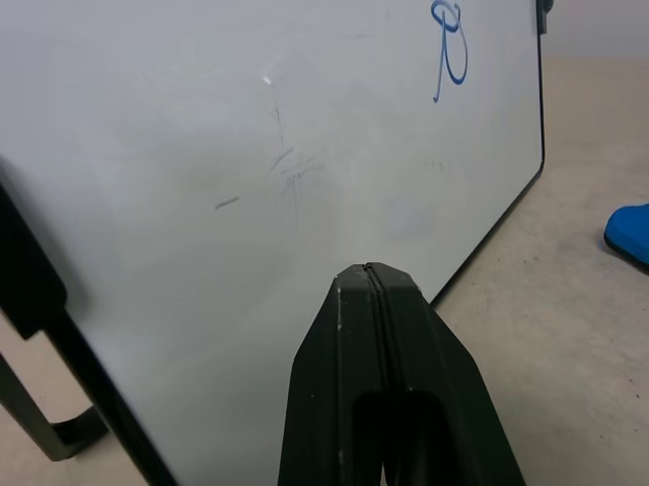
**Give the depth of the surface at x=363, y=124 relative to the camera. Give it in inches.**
5.2 inches

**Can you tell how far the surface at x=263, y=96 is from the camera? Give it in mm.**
103 millimeters

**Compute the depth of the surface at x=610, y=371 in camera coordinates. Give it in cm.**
14.7 centimeters

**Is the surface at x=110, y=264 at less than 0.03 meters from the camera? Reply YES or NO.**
NO

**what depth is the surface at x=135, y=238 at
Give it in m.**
0.083 meters

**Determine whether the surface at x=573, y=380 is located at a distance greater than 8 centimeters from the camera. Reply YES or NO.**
YES

